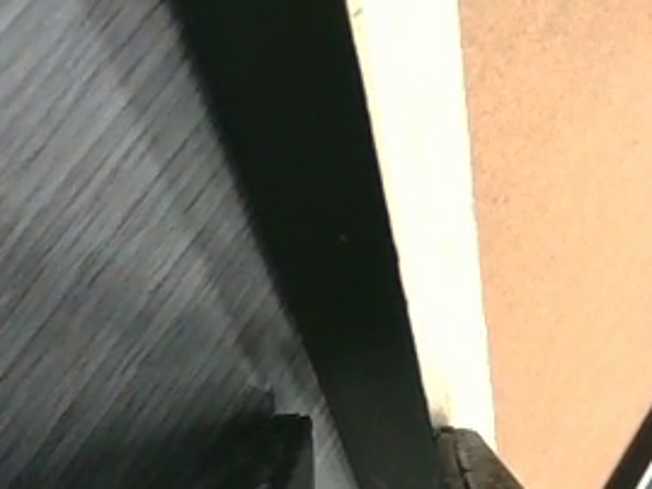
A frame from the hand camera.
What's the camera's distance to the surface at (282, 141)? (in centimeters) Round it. 11 centimeters
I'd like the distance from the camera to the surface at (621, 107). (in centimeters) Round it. 21 centimeters
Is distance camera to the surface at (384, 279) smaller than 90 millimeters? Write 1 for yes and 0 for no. 0
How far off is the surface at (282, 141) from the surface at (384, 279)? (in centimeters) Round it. 2 centimeters
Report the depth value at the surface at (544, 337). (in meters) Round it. 0.23 meters
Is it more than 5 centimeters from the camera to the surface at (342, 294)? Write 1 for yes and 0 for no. 1
